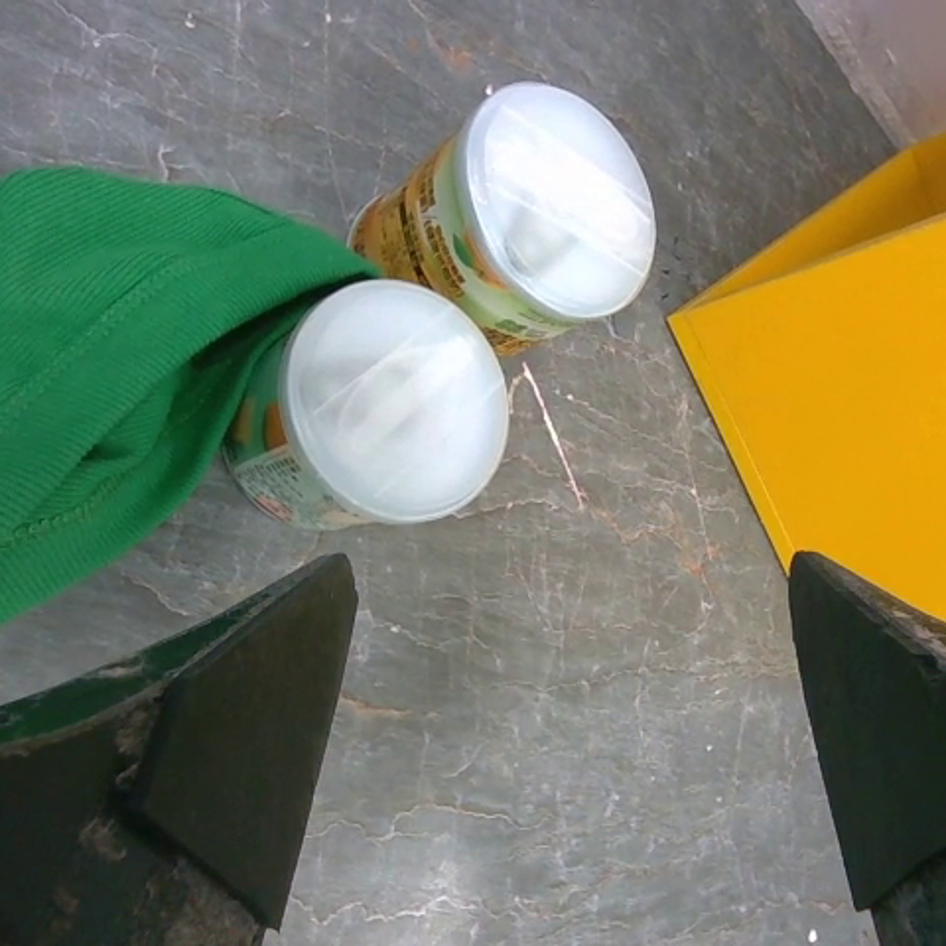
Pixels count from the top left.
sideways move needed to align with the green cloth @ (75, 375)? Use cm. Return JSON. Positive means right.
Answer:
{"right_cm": -11.9}
